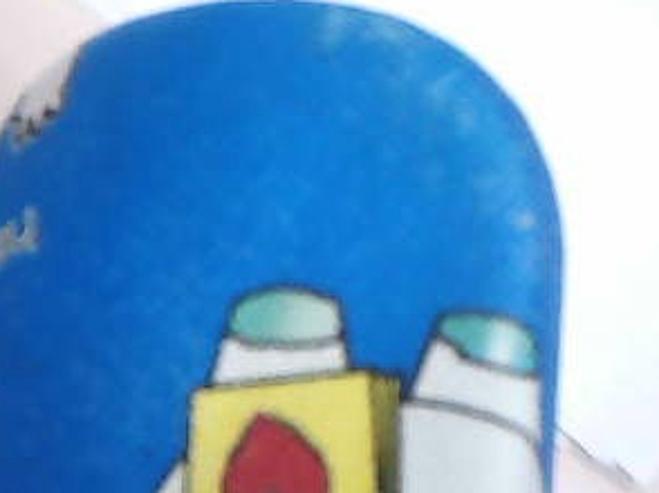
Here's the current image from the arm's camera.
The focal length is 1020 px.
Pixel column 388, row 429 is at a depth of 0.095 m.
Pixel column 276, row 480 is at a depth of 0.094 m.
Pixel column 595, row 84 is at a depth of 0.301 m.
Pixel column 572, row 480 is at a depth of 0.269 m.
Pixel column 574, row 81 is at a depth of 0.300 m.
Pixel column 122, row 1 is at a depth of 0.282 m.
